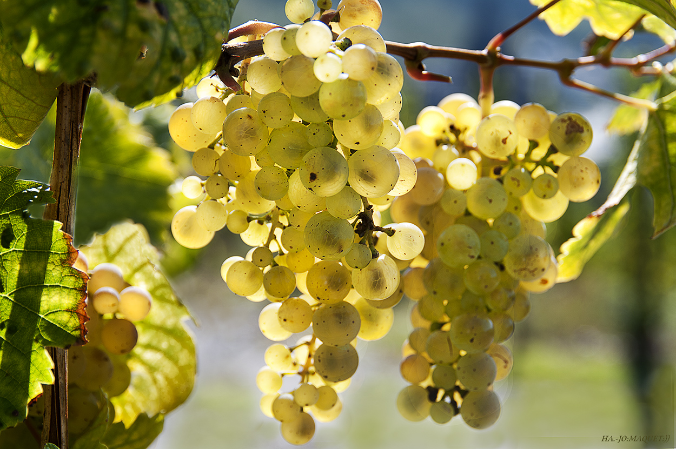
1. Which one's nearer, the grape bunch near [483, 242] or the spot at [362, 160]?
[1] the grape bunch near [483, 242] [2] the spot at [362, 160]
2
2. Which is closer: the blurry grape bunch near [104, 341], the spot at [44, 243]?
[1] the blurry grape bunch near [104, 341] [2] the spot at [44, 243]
2
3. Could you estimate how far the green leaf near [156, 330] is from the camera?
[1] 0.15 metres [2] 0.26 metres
2
